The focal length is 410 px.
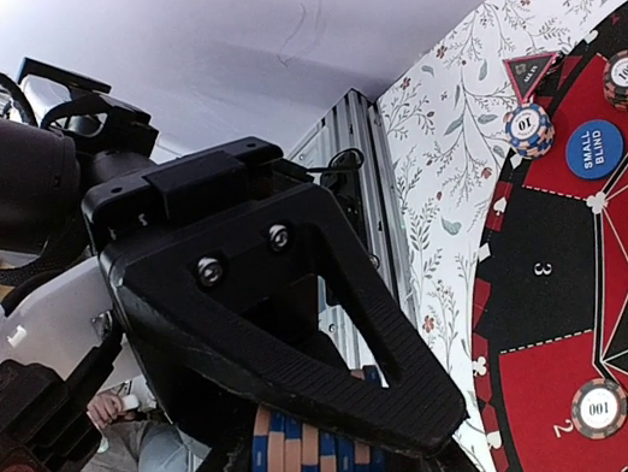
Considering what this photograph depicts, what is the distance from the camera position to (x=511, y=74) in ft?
1.08

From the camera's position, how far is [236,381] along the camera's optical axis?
3.18 inches

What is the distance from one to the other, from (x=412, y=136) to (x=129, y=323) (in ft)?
1.33

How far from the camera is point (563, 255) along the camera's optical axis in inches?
10.12

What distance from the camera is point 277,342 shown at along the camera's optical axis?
8.1cm

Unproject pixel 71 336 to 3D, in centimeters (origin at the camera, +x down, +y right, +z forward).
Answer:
(3.0, -7.1, 10.4)

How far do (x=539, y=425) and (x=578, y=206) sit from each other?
15.9 cm

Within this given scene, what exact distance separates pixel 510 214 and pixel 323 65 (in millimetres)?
368

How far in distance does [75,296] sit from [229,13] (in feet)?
1.61

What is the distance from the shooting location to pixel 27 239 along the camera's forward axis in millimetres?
137

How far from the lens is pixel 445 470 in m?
0.07

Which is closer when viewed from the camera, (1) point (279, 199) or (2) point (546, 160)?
(1) point (279, 199)

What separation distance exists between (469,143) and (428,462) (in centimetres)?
34.9

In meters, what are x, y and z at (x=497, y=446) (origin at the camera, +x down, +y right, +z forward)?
(0.156, 0.133, 0.254)

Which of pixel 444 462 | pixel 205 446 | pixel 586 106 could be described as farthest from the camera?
pixel 586 106

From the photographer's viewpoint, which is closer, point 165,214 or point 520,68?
point 165,214

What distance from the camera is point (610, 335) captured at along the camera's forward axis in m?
0.21

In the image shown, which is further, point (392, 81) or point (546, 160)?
point (392, 81)

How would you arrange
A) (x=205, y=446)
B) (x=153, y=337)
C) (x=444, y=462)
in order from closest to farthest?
(x=444, y=462) < (x=153, y=337) < (x=205, y=446)

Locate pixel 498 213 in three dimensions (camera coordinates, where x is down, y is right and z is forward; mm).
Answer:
(-17, 154, 318)

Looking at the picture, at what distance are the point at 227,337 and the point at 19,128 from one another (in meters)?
0.13

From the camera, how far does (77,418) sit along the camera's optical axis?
0.301ft

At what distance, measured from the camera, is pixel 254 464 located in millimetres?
76
